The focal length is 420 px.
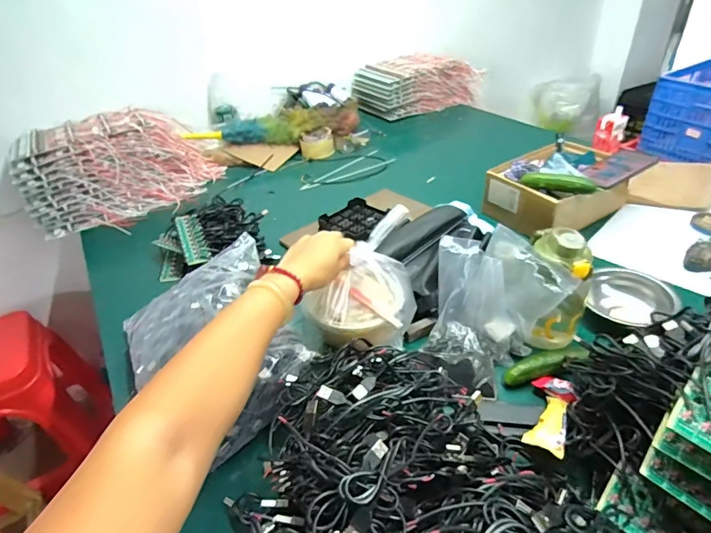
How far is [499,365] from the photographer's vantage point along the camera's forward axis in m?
0.582

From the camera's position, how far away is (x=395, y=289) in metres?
0.563

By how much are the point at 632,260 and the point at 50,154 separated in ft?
3.933

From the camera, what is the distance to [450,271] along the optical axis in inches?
23.92

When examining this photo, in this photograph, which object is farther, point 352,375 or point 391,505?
point 352,375

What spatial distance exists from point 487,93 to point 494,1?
0.377 metres

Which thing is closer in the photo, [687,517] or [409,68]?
[687,517]

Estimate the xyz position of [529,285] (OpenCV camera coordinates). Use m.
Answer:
(0.218, 0.024, 0.525)

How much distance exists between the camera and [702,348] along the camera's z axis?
37.2 cm

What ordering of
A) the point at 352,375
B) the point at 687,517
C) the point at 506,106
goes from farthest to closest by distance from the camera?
the point at 506,106 → the point at 352,375 → the point at 687,517

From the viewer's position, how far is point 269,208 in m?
0.984

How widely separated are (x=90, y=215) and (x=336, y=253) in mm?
749

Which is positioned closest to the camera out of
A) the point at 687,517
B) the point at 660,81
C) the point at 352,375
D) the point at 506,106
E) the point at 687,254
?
the point at 687,517

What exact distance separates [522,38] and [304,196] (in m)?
1.507

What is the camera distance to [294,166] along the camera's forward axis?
116.6 cm

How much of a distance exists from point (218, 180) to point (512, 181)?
0.764 metres

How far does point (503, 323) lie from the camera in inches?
23.37

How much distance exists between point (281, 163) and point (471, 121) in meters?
0.635

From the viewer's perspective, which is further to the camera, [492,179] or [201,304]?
[492,179]

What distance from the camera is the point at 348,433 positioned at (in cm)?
43.4

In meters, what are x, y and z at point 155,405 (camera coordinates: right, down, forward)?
(-0.145, 0.101, 0.303)

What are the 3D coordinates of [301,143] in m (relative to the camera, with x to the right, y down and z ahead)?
(-0.156, -0.357, 1.218)

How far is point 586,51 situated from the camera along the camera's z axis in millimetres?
2011
